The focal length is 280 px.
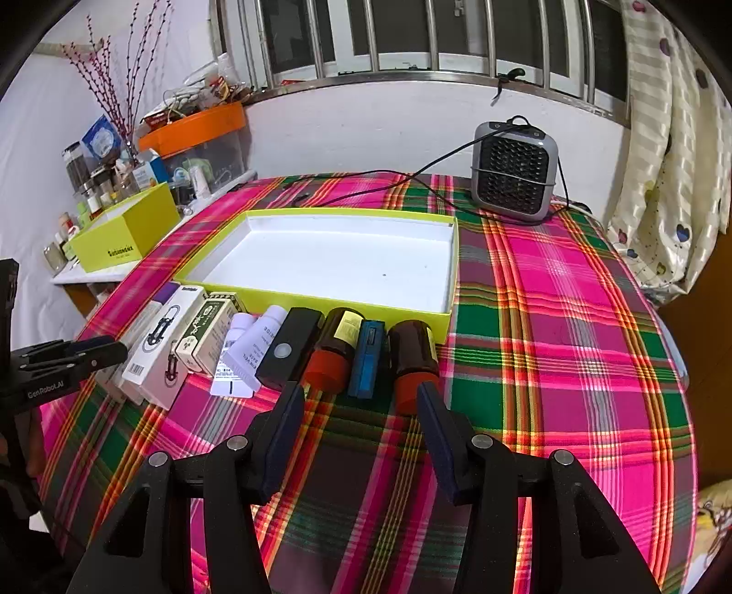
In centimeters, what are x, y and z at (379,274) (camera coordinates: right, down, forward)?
(1.5, -3.8, 27.2)

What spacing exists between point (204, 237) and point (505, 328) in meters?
0.440

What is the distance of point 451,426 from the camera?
3.24 inches

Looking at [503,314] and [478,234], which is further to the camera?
[478,234]

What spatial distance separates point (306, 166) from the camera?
2.276ft

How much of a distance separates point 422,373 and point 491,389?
0.058m

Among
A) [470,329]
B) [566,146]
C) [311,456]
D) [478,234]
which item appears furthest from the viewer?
[566,146]

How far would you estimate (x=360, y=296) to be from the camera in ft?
0.825

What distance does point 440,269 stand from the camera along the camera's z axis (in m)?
0.269

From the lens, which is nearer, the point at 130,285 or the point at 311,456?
the point at 311,456

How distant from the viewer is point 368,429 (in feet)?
0.554

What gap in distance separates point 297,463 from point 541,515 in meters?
0.143

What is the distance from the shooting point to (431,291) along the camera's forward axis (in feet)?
0.817

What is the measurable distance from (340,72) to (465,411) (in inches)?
29.64

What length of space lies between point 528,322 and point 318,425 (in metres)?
0.188

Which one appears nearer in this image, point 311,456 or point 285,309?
point 311,456

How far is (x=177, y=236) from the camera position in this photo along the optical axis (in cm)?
42.4

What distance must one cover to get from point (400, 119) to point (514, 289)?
0.554 metres

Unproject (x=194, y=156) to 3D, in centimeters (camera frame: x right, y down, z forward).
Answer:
(-41.1, -38.2, 51.4)

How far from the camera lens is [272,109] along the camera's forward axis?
58.4 cm

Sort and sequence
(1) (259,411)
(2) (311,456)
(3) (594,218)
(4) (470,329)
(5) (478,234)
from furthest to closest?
(3) (594,218) → (5) (478,234) → (4) (470,329) → (1) (259,411) → (2) (311,456)

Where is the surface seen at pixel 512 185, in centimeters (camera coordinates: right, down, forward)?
(19.8, -17.2, 31.1)

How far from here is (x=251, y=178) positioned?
706mm
